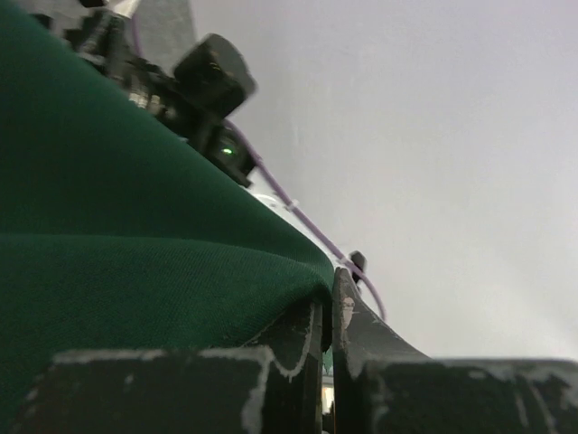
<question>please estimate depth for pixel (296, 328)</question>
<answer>8.4 cm</answer>
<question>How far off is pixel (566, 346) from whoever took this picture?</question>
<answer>81.3 cm</answer>
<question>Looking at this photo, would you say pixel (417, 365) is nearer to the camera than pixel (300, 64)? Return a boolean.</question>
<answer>True</answer>
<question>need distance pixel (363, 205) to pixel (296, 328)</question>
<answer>76.5 cm</answer>
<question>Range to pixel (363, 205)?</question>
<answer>83.0 cm</answer>
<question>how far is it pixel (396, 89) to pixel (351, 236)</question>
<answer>32.7 cm</answer>
